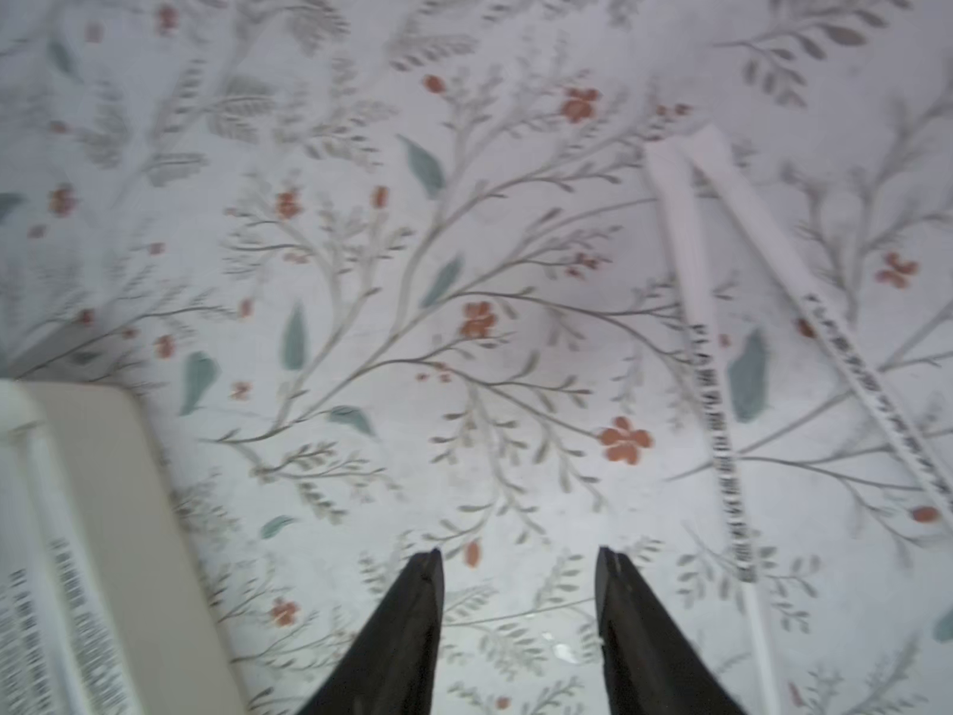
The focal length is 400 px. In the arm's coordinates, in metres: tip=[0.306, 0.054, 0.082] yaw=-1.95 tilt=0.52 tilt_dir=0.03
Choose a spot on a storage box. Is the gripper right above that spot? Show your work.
Storage box: pixel (117, 482)
Spot straight below the gripper: (557, 485)
Gap right in the picture ≈ -0.211 m
Gap up in the picture ≈ -0.010 m
Picture right, in the arm's axes = (cos(yaw), sin(yaw)) = (cos(-1.95), sin(-1.95)) = (-0.370, -0.929)
Picture up, in the arm's axes = (-sin(yaw), cos(yaw)) = (0.929, -0.370)
Move = gap right * picture right + gap up * picture up = -0.211 * (-0.370, -0.929) + (-0.010) * (0.929, -0.370) = (0.069, 0.200) m
New position = tip + move = (0.306, 0.054) + (0.069, 0.200) = (0.375, 0.254) m
Distance to move = sqrt(0.069^2 + 0.200^2) = 0.212 m
Lined up (within 0.02 m)? 0.212 >= 0.02, so no
